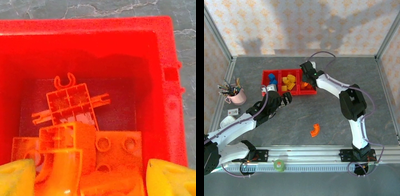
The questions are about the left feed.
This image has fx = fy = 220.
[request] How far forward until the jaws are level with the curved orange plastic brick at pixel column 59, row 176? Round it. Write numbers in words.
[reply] Two centimetres.
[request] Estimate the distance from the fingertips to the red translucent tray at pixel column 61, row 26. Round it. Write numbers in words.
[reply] Eight centimetres.
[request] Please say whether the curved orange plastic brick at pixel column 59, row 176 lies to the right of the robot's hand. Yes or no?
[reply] No.
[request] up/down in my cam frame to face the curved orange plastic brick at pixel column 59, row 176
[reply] Down.
